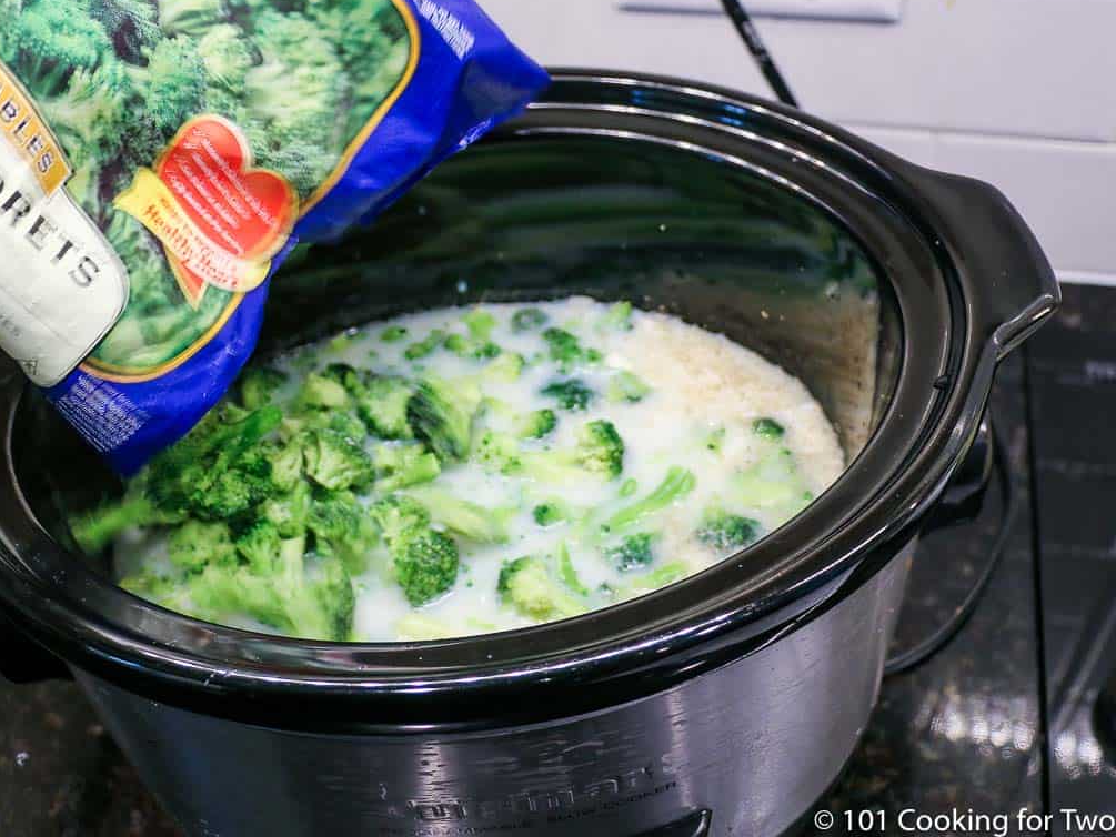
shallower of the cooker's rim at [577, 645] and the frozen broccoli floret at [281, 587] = cooker's rim
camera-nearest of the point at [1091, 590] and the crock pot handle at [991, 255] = crock pot handle at [991, 255]
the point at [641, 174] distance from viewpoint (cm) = 85.1
